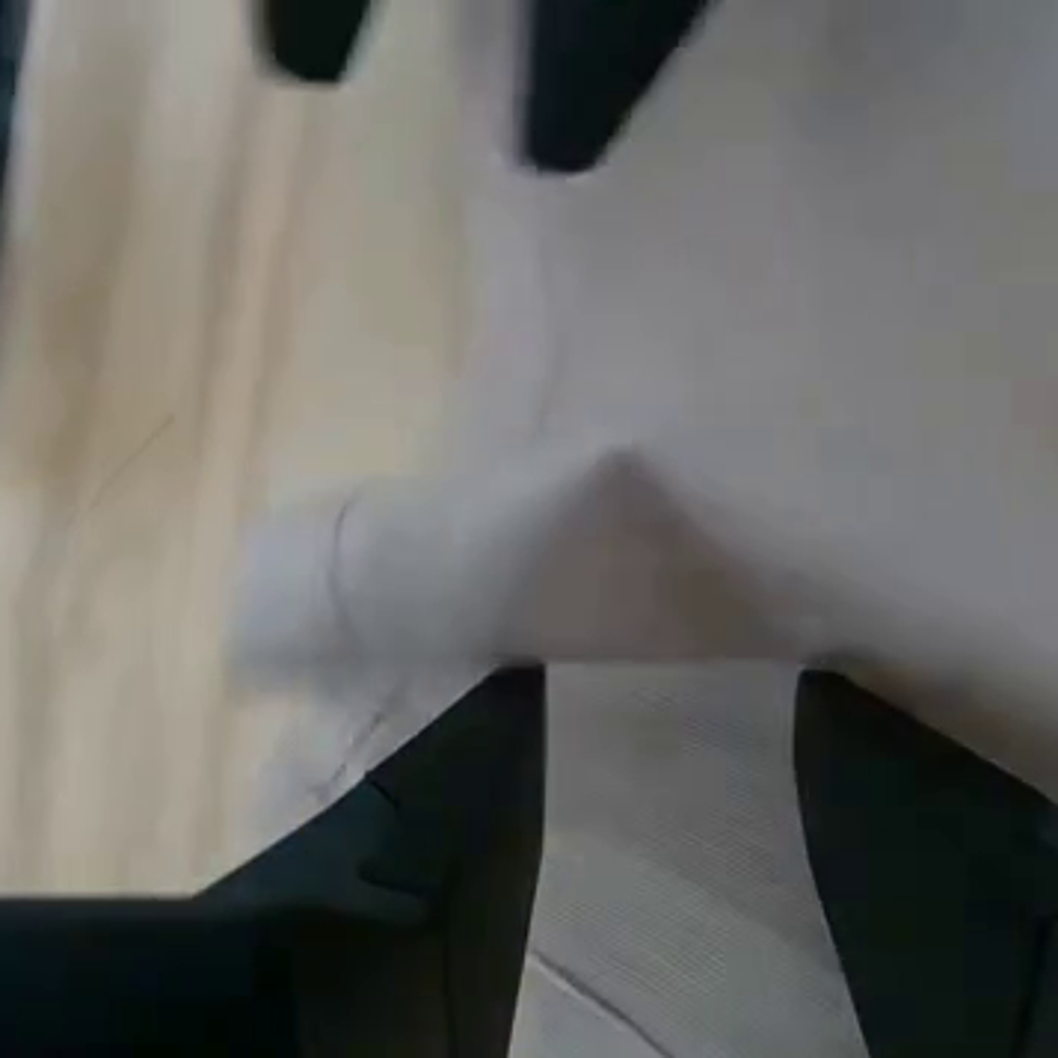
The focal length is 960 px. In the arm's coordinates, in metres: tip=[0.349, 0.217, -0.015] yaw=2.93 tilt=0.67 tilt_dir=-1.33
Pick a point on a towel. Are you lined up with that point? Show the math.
Towel: pixel (614, 520)
Spot straight below the gripper: (690, 704)
Gap right in the picture ~ -0.009 m
Gap up in the picture ~ 0.023 m
Picture right, in the arm's axes = (cos(yaw), sin(yaw)) = (cos(2.93), sin(2.93)) = (-0.978, 0.210)
Picture up, in the arm's axes = (-sin(yaw), cos(yaw)) = (-0.210, -0.978)
Move = gap right * picture right + gap up * picture up = -0.009 * (-0.978, 0.210) + 0.023 * (-0.210, -0.978) = (0.004, -0.024) m
New position = tip + move = (0.349, 0.217) + (0.004, -0.024) = (0.353, 0.193) m
Distance to move = sqrt(0.004**2 + (-0.024)**2) = 0.024 m
Lined up (within 0.02 m)? 0.024 >= 0.02, so no
